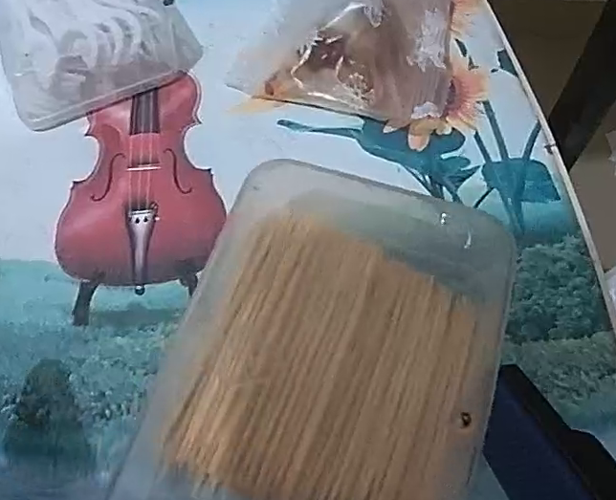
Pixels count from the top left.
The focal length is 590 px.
Estimate depth: the spot at 300,47. Answer in meters. Just the number.
0.171
What's the depth to the spot at 268,305? Answer in meters. Just the number.
0.135
When you look at this picture and think about how far things are from the camera, which would you say is nearer, the spot at 421,133 or the spot at 8,383?
spot at 8,383
Give me the direct distance from the spot at 421,133 to the spot at 521,438. Answer in meters. Just the number.
0.102
how far the spot at 300,47 from the spot at 8,383
Answer in meters. Just the number.
0.126
Give the depth of the spot at 564,341 relative to the camera. Answer in meters. Just the number.
0.140
